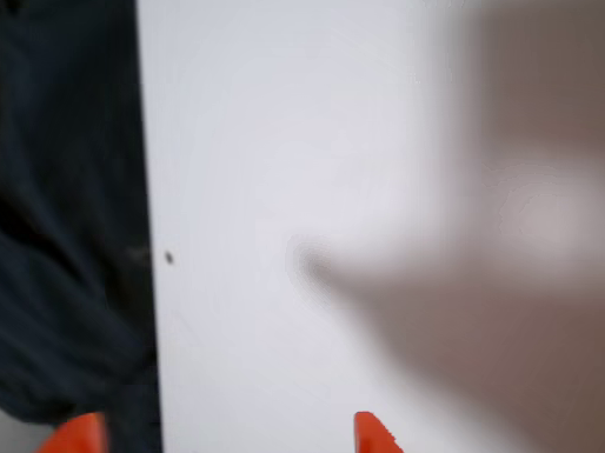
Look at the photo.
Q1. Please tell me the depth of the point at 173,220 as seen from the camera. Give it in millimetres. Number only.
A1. 252

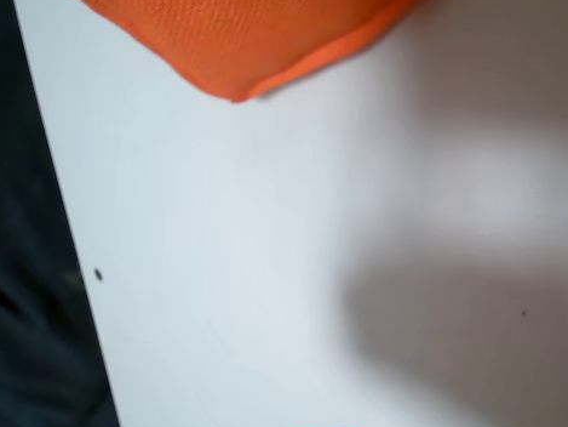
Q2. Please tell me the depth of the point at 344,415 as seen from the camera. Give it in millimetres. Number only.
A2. 173

